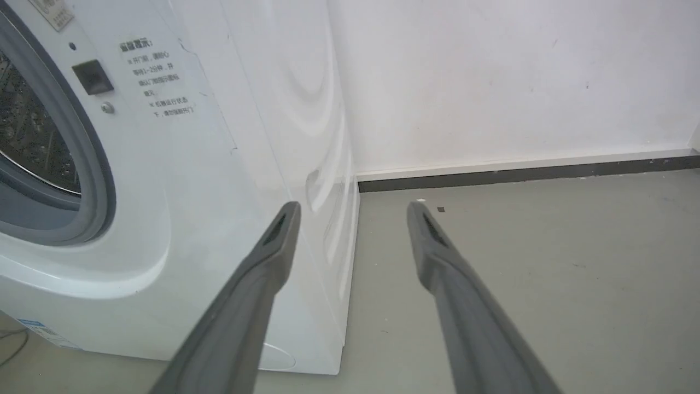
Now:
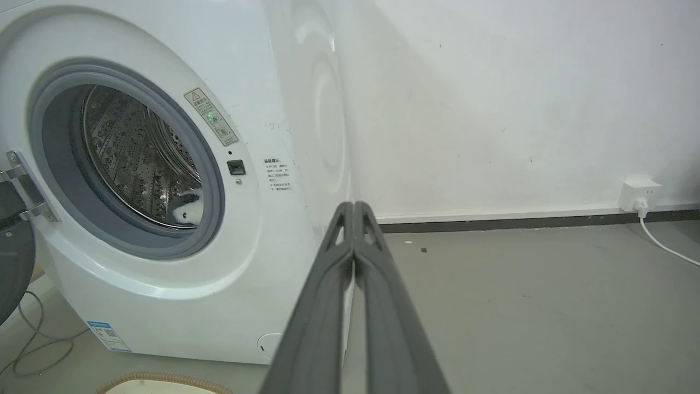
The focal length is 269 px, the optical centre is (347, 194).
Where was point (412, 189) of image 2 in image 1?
[425, 132]
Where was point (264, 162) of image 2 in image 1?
[122, 50]
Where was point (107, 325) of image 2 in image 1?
[39, 323]
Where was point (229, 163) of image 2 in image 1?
[79, 70]
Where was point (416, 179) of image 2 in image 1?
[431, 119]
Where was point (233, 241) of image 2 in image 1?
[142, 217]
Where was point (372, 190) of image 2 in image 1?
[372, 135]
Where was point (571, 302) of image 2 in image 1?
[639, 273]
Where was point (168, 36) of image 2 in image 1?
out of view
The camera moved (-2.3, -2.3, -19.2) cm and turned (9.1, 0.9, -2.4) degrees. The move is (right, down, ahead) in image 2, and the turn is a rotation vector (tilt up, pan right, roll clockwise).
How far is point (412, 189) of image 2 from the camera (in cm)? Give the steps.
Match in image 1: (425, 132)
Lens distortion: small
Corrected for the turn = (425, 132) rotated by (-9.1, -0.9, 2.4) degrees = (420, 179)
Disparity in y = 179 − 189 = -10 px
Pixels from centre = 179 − 194 = -15 px
Depth = (focal length × move down − pixels from centre × move ahead) / disparity = (269 × (-2.3) − (-15) × (-19.2)) / (-10) = (-618.7 − 288) / (-10) = -906.7 / (-10) = 90.7 cm
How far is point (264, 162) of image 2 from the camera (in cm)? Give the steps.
Match in image 1: (122, 50)
Lens distortion: too large to triangulate
Depth by eye ≈ 35.5 cm
